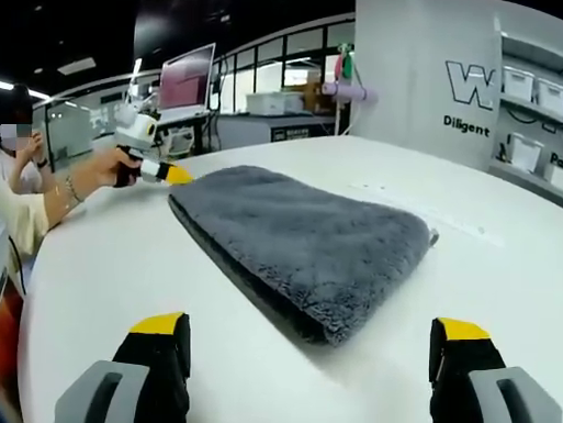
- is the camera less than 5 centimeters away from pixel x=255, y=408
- No
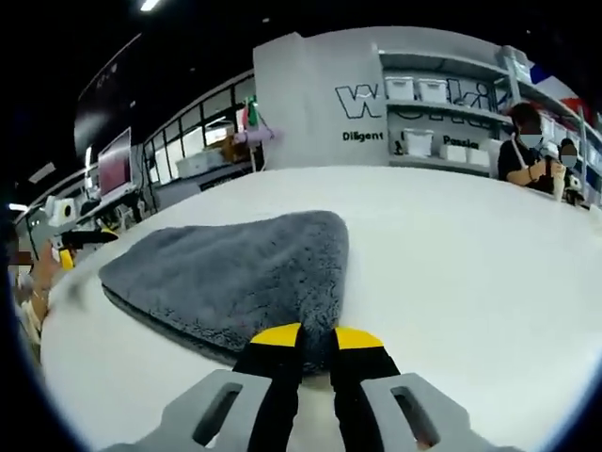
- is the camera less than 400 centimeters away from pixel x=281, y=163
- Yes
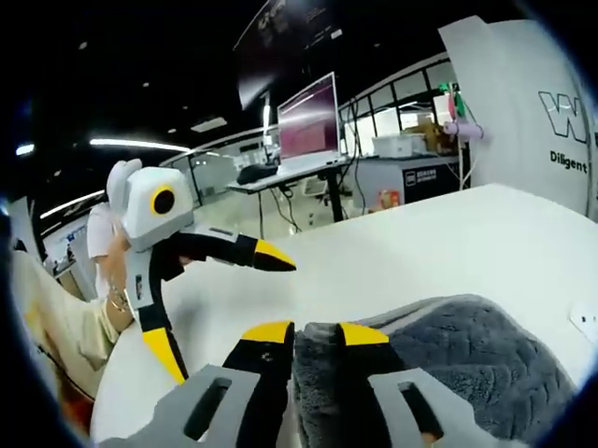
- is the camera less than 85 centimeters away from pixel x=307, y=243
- Yes
